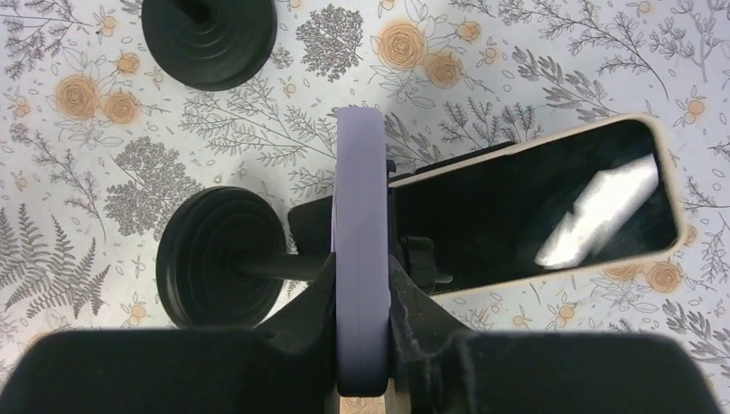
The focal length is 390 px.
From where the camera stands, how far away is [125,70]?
0.34 m

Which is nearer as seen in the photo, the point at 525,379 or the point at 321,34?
the point at 525,379

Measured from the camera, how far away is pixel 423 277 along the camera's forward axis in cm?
19.7

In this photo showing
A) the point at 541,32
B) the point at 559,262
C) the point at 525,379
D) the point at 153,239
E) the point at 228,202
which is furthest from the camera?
the point at 153,239

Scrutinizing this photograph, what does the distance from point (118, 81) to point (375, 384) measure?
1.208 ft

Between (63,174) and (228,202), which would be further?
(63,174)

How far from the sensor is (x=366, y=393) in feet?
0.29

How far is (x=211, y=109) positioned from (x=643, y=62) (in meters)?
0.37

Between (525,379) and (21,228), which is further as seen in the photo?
(21,228)

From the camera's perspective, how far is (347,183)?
0.305 feet

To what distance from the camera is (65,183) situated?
1.149ft

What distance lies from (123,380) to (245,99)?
0.34m

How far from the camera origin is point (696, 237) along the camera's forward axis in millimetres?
328

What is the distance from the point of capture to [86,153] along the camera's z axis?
1.141 feet

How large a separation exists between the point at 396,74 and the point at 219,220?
0.611 ft

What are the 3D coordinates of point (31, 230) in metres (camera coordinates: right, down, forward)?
(-0.304, 0.022, 0.354)

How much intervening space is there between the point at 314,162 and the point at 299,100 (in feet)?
0.18

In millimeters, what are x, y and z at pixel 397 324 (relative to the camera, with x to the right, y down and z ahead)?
(7, 25, 83)

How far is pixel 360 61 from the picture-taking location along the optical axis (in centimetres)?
33.3

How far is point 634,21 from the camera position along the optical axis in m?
0.32

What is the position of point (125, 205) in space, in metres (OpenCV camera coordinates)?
(-0.215, -0.001, 0.349)

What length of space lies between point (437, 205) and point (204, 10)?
238 millimetres

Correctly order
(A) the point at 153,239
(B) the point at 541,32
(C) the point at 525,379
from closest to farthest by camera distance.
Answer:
(C) the point at 525,379, (B) the point at 541,32, (A) the point at 153,239
